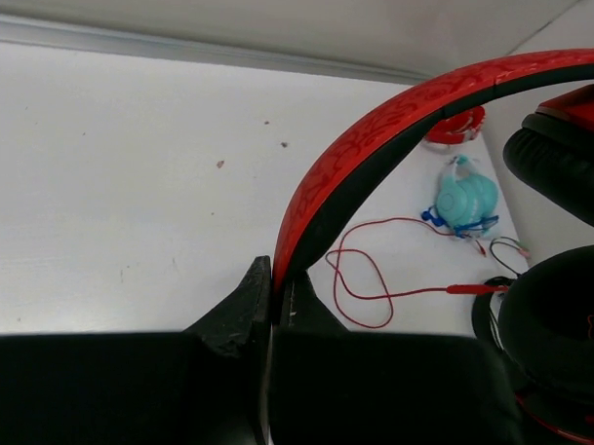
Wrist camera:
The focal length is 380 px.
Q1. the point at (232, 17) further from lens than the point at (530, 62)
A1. yes

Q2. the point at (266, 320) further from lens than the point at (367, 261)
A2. no

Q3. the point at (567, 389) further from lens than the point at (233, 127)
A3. no

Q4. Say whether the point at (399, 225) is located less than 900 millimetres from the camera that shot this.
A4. yes

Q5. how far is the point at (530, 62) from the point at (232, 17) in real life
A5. Straight line: 588 millimetres.

